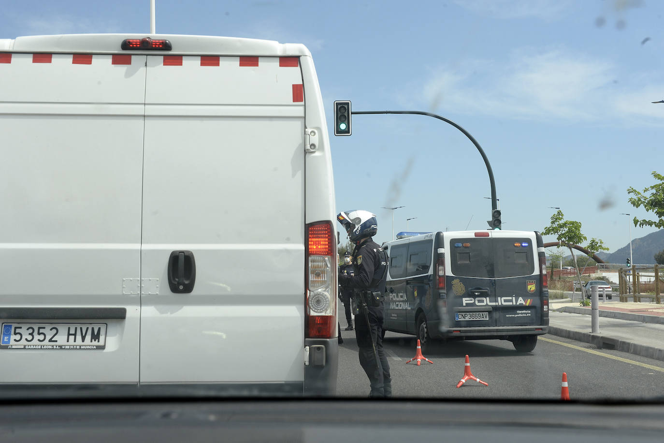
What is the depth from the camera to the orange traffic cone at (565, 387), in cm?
595.7
